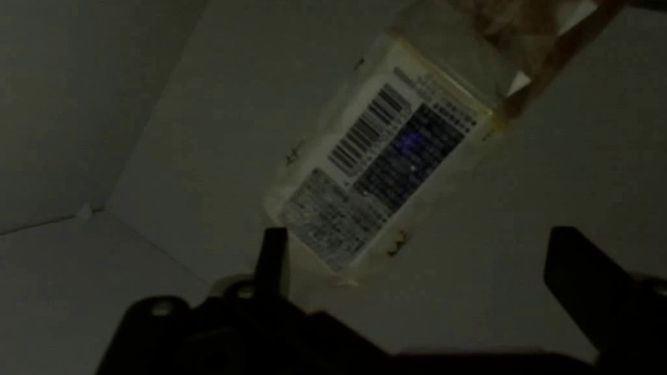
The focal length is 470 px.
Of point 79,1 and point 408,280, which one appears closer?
point 79,1

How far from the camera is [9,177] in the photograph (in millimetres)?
321

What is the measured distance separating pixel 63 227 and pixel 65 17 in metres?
0.181

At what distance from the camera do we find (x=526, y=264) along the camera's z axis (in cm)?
36.0

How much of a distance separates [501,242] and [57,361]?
0.309m

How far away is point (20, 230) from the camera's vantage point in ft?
1.179

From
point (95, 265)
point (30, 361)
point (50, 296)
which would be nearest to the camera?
point (30, 361)

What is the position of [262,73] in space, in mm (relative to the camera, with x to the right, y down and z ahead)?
(-59, -95, 397)

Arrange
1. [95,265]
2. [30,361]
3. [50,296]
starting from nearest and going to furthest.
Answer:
[30,361]
[50,296]
[95,265]

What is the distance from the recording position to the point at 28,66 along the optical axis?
0.285 meters

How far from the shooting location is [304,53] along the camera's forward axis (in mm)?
384

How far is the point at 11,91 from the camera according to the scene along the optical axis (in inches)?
11.23

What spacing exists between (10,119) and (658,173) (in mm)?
427

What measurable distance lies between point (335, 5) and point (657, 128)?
246 mm

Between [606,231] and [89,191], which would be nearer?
[606,231]

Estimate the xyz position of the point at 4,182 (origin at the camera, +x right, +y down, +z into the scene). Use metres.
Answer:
(-0.222, -0.003, 0.319)

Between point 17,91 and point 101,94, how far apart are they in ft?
0.232

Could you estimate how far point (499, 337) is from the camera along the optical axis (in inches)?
14.60

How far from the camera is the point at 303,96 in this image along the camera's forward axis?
15.26 inches

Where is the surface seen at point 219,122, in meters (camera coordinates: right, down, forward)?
(-0.098, -0.057, 0.412)

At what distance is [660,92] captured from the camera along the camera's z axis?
1.062ft

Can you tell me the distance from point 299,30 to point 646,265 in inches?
12.25

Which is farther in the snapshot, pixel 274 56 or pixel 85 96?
pixel 274 56
